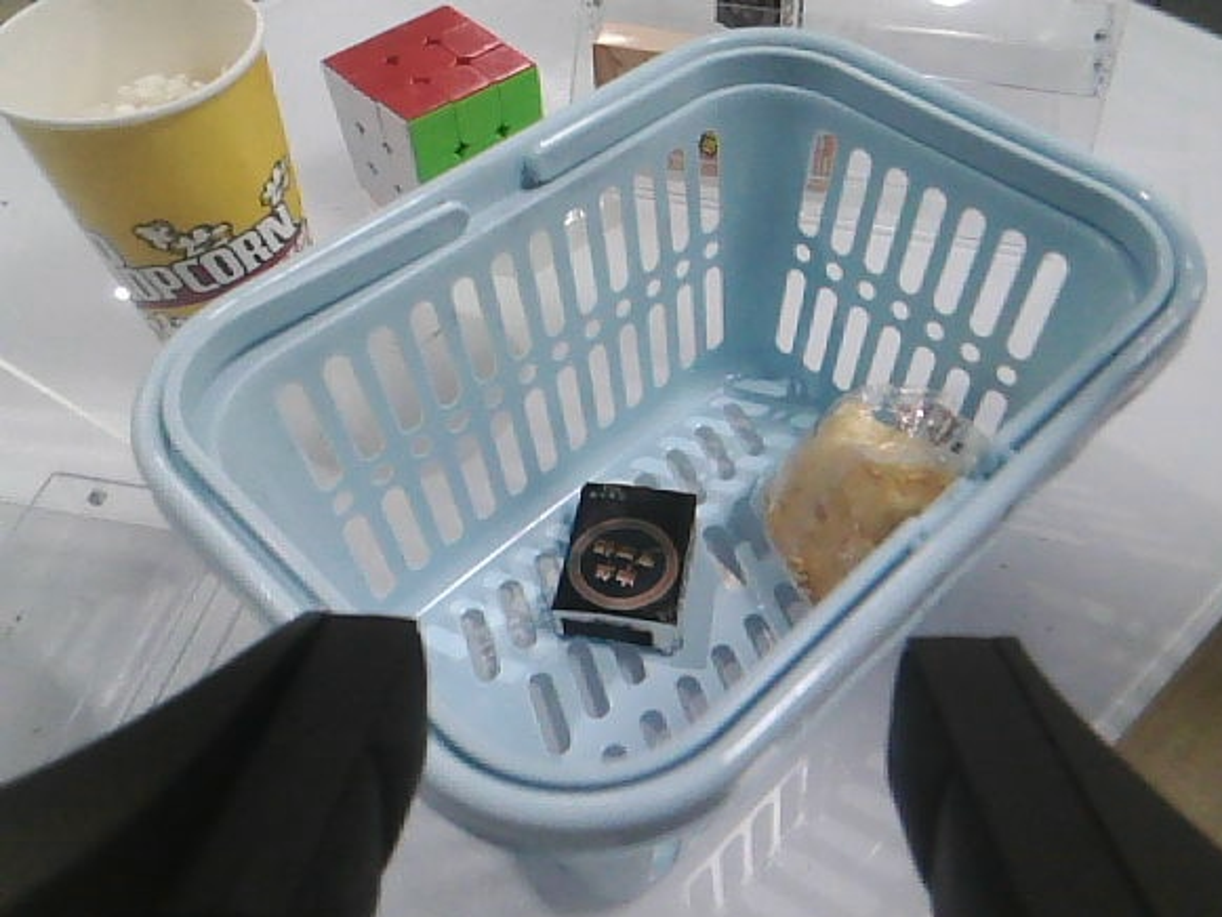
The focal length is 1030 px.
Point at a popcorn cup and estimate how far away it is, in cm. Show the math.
Pixel: (137, 99)
Endpoints: (61, 195), (266, 63)
Apparent size = sqrt((266 - 61)**2 + (195 - 63)**2) = 244 px
Physical size ~ 10.6 cm
Depth = focal length * physical size / apparent size = 1030 * 10.6 / 244 = 44.7 cm
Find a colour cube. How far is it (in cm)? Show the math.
Pixel: (428, 93)
Endpoints: (344, 136), (516, 50)
Apparent size = sqrt((516 - 344)**2 + (136 - 50)**2) = 192 px
Physical size ~ 11.5 cm
Depth = focal length * physical size / apparent size = 1030 * 11.5 / 192 = 61.7 cm
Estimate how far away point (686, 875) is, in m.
0.403
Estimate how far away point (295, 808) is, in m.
0.082
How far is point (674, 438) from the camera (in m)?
0.533
